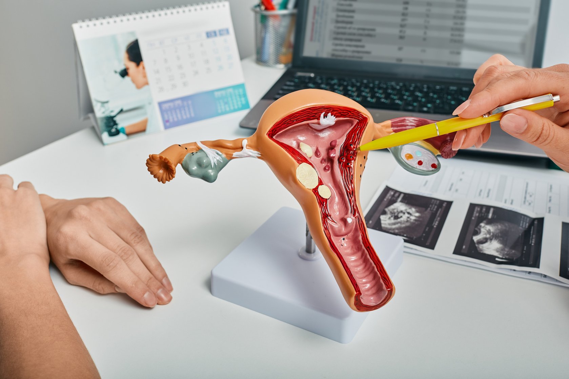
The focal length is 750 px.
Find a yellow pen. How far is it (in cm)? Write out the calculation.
Position in the image: (457, 124)
Edges: (358, 148), (557, 97)
Size in pixels = √((557 - 358)² + (148 - 97)²) = 205 px
True size ≈ 14.2 cm
Depth = focal length × true size / size in pixels = 750 × 14.2 / 205 = 52.0 cm
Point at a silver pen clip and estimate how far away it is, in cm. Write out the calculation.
Position in the image: (523, 103)
Edges: (482, 115), (558, 95)
Size in pixels = √((558 - 482)² + (115 - 95)²) = 79 px
True size ≈ 5.4 cm
Depth = focal length × true size / size in pixels = 750 × 5.4 / 79 = 51.3 cm
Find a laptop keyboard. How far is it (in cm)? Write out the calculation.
Position in the image: (385, 92)
Edges: (284, 84), (465, 99)
Size in pixels = √((465 - 284)² + (99 - 84)²) = 182 px
True size ≈ 19.8 cm
Depth = focal length × true size / size in pixels = 750 × 19.8 / 182 = 81.6 cm
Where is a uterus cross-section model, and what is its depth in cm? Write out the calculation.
Position in the image: (319, 176)
Edges: (171, 146), (394, 290)
Size in pixels = √((394 - 171)² + (290 - 146)²) = 265 px
True size ≈ 18.3 cm
Depth = focal length × true size / size in pixels = 750 × 18.3 / 265 = 51.8 cm
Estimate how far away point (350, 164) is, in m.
0.526
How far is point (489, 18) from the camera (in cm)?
85.0
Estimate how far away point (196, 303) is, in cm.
55.4
